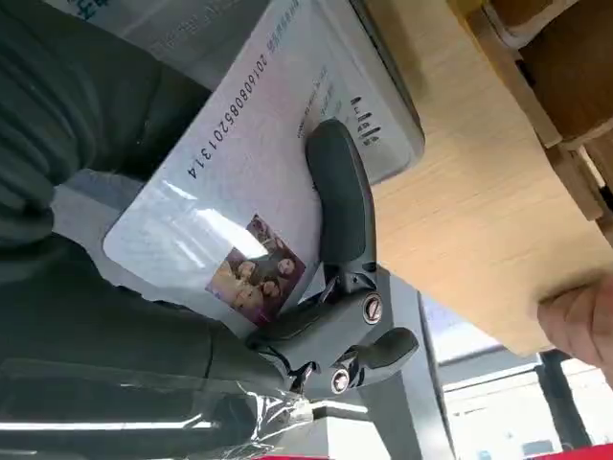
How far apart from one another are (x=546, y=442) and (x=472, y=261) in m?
3.63

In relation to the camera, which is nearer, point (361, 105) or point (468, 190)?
point (361, 105)

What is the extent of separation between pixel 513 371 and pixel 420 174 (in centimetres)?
364.8

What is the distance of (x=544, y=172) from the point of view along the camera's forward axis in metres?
0.22

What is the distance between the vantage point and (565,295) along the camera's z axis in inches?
14.44

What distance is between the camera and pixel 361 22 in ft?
0.42

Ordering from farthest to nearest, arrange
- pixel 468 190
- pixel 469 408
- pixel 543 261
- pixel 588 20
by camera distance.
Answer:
1. pixel 469 408
2. pixel 543 261
3. pixel 468 190
4. pixel 588 20

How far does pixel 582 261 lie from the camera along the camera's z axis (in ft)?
1.05

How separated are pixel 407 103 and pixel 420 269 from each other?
180 millimetres

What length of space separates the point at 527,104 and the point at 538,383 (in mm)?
3818

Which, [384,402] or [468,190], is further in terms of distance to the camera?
[384,402]

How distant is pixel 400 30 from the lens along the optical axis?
0.483ft

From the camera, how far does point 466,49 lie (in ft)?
0.51

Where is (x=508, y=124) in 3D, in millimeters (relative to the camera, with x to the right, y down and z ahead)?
(97, -51, 191)

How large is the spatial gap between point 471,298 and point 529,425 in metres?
3.59

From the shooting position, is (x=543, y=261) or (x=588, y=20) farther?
(x=543, y=261)

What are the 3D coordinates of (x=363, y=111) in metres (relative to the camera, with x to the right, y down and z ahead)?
(0.020, -0.042, 0.145)

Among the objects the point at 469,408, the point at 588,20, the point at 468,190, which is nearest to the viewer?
the point at 588,20

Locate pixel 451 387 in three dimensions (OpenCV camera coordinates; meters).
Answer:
(1.287, 1.399, 3.551)

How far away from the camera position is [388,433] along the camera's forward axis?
1.14 meters

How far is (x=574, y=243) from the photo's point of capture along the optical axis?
29.6cm

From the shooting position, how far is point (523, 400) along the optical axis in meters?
3.26
